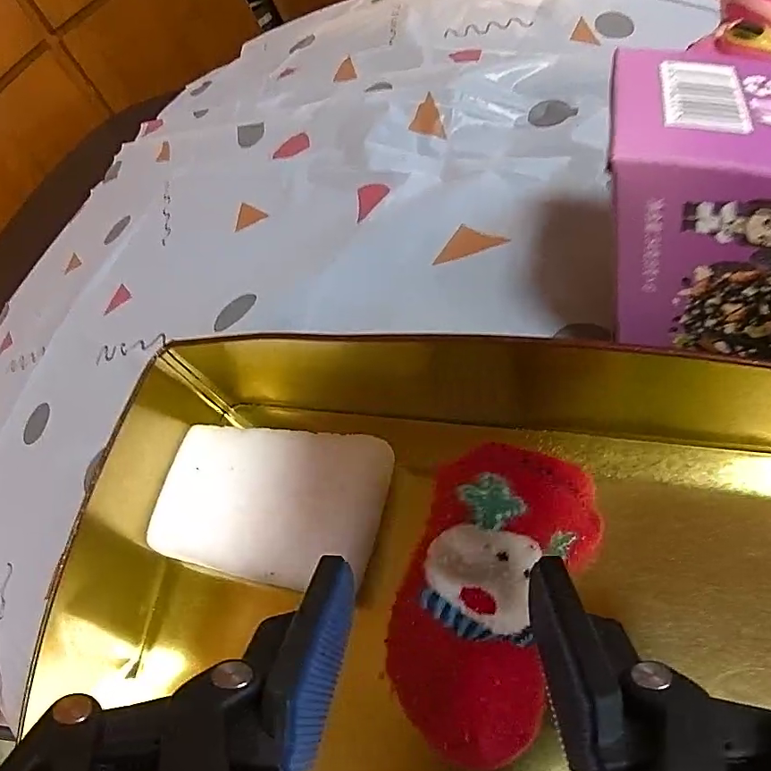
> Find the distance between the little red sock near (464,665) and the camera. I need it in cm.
13.5 centimetres
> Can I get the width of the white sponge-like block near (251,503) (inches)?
2.2 inches
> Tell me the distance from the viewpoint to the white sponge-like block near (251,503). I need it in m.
0.190 metres
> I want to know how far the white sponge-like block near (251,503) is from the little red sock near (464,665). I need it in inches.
3.9 inches
